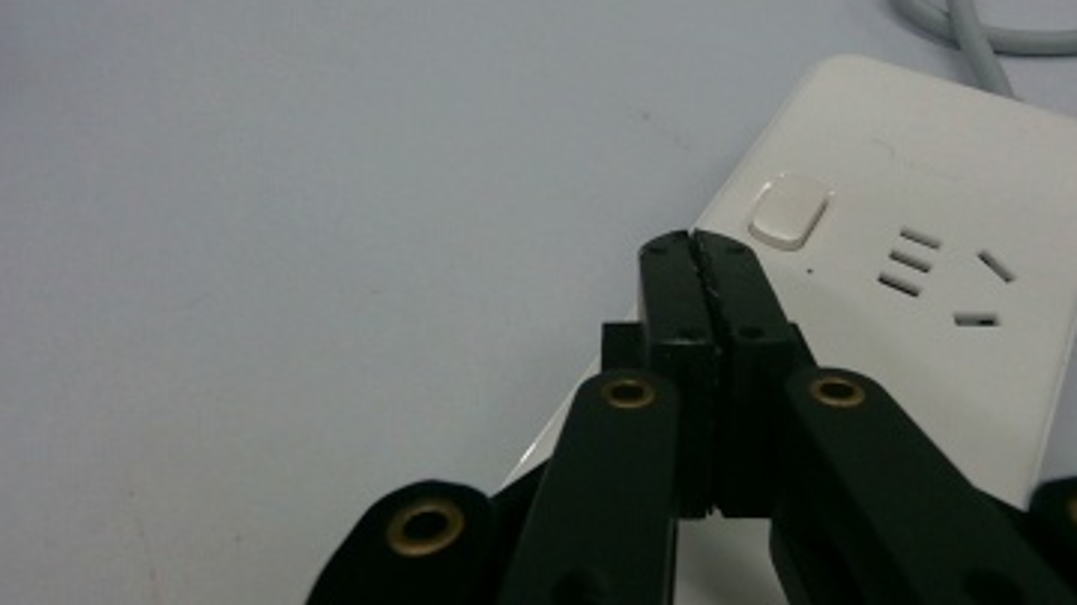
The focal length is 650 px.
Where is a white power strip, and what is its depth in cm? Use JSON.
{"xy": [913, 196], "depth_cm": 13.5}
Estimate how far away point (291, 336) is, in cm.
15.5
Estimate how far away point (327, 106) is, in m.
0.212
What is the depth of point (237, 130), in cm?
20.6
